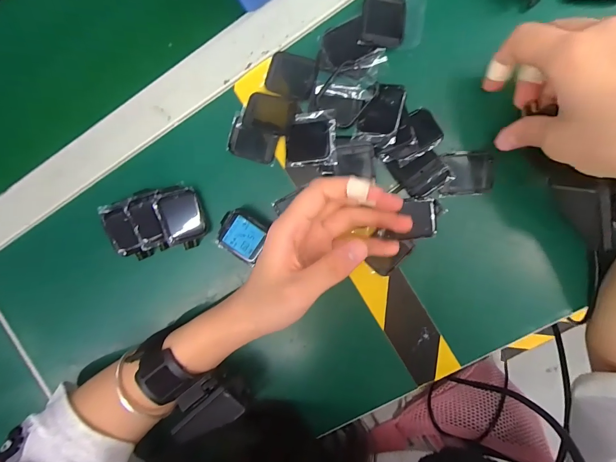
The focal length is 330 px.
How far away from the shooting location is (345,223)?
0.247m

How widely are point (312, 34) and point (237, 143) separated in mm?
105

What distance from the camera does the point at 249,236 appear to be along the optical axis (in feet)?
0.884

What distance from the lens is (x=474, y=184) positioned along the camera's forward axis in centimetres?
26.0

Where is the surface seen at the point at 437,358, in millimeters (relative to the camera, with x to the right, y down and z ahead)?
(108, 106, 276)

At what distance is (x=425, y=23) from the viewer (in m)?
0.253

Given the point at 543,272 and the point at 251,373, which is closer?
the point at 543,272

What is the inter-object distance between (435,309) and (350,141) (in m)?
0.155

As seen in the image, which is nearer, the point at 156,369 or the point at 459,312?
the point at 156,369

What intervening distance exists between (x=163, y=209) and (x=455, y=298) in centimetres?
25.0

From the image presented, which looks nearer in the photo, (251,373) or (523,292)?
(523,292)

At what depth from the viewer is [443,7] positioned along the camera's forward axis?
251 millimetres

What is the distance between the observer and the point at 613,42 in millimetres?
158

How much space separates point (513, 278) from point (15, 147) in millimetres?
1033

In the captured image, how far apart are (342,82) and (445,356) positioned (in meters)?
0.237

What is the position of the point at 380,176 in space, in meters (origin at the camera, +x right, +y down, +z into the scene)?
(0.058, -0.043, 0.263)

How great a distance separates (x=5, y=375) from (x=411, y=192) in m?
0.477

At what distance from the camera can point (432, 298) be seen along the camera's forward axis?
0.275m

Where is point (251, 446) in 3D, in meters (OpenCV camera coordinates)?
(-0.050, 0.192, 0.294)

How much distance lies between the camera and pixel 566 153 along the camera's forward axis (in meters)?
0.186

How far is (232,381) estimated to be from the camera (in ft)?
0.863
